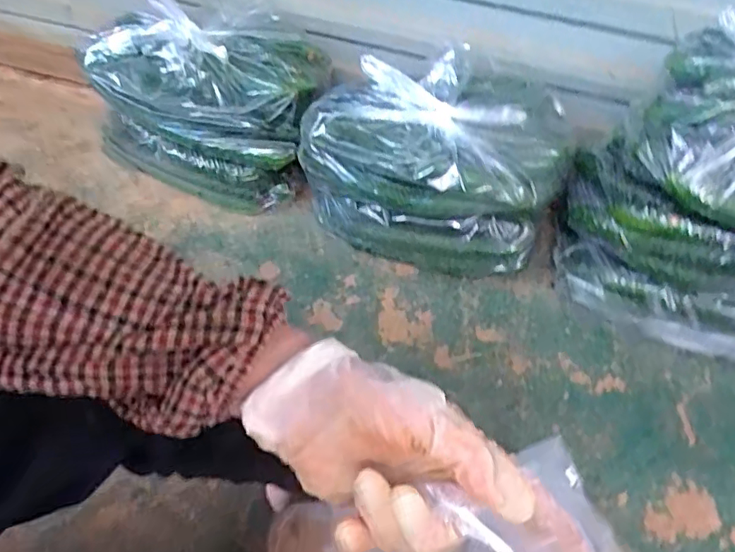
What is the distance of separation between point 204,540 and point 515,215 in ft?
1.911

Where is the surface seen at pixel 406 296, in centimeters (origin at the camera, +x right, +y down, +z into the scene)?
(6.3, 3.2, 91.1)

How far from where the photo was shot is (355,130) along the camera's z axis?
83.2cm

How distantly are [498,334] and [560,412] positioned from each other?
0.144 meters

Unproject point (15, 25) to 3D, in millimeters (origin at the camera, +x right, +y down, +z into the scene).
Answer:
(-928, -663, 1464)

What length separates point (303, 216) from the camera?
3.332 feet

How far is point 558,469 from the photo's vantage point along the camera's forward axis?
0.271 m

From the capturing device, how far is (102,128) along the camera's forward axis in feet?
4.062

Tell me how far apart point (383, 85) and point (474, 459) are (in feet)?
2.411

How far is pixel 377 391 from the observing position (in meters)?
0.247

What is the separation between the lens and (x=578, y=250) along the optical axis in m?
0.850

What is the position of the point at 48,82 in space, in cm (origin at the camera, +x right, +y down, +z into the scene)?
(-78.0, -47.3, 136.1)

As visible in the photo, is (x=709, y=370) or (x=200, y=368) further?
(x=709, y=370)

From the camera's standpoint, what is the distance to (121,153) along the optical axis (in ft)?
3.487

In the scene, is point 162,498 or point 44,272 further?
point 162,498

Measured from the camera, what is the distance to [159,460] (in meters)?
0.410

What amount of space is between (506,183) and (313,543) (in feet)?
1.537

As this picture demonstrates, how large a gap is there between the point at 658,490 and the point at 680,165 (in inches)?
16.03

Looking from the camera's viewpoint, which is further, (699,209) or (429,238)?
(429,238)

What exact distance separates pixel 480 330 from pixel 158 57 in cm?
69.4

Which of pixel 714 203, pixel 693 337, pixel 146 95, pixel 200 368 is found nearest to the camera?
pixel 200 368

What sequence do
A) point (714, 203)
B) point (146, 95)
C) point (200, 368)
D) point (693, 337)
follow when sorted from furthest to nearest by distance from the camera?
point (146, 95) > point (693, 337) > point (714, 203) > point (200, 368)

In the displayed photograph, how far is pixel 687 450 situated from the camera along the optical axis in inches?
29.67
